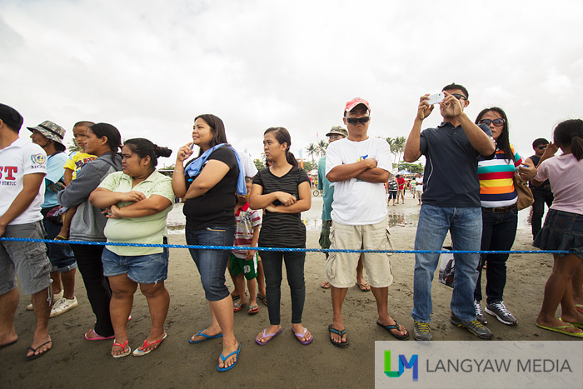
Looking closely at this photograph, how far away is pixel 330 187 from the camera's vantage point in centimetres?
365

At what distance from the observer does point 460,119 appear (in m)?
2.27

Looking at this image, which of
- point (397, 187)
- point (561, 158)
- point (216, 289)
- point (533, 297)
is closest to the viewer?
point (216, 289)

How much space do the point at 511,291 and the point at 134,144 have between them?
192 inches

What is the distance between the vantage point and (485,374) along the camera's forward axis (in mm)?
2004

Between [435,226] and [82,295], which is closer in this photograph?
[435,226]

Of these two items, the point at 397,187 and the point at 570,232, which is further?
the point at 397,187

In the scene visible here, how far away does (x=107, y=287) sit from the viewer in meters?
2.64

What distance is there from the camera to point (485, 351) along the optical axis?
89.4 inches

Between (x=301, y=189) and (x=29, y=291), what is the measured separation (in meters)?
2.82

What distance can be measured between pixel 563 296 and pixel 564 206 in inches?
39.1

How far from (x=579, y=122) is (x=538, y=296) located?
2207mm

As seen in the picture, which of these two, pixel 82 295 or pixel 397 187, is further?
pixel 397 187

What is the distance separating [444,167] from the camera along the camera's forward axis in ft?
8.14

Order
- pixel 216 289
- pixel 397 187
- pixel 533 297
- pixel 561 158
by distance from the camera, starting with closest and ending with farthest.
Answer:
1. pixel 216 289
2. pixel 561 158
3. pixel 533 297
4. pixel 397 187

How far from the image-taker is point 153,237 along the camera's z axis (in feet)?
7.58

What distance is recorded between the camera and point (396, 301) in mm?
3248

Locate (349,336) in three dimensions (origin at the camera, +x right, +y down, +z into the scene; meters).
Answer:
(0.58, 1.42, 2.52)

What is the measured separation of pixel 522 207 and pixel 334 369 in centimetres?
259

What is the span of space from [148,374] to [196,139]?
207cm

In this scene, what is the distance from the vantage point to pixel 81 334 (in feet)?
8.90

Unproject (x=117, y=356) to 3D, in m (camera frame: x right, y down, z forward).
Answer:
(-1.61, 1.50, 2.33)

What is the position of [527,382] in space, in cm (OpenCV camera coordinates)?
(178, 142, 190)
